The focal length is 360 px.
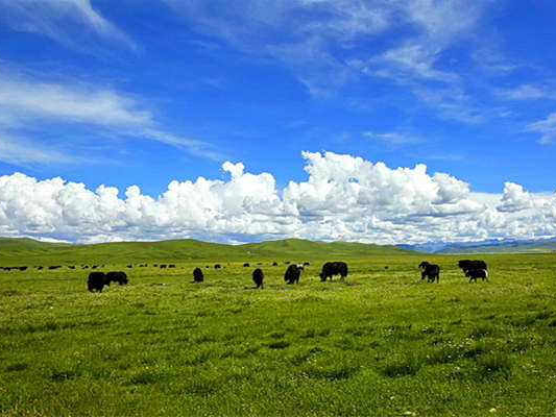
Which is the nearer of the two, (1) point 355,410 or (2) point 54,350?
(1) point 355,410

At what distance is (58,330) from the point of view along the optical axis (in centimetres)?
1801

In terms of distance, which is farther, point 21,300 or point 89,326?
point 21,300

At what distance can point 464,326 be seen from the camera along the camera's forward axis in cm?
1491

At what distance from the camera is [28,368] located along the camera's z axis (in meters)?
12.3

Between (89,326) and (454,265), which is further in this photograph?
(454,265)

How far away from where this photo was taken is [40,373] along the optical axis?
1166cm

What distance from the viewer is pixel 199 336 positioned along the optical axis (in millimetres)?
15614

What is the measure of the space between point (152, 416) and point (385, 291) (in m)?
24.0

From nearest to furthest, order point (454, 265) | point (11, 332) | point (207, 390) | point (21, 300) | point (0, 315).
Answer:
point (207, 390) < point (11, 332) < point (0, 315) < point (21, 300) < point (454, 265)

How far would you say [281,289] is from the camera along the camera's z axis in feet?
116

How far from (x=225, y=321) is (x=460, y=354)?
11.7 metres

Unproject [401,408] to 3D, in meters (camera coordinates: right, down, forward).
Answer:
(2.80, 4.55, 7.99)

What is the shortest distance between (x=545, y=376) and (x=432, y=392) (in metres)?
3.15

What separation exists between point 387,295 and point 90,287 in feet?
101

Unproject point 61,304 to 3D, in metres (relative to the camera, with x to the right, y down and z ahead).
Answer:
(-15.93, 7.14, 26.71)

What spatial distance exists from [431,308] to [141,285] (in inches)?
1402

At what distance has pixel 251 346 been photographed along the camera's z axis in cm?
1375

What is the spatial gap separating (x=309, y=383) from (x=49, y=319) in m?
17.3

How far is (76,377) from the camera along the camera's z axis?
1119 centimetres

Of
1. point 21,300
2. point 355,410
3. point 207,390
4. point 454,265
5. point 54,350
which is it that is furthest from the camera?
point 454,265

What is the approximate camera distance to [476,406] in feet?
25.8

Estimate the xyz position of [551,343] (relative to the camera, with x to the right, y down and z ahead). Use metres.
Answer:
(9.10, 4.51, 11.57)
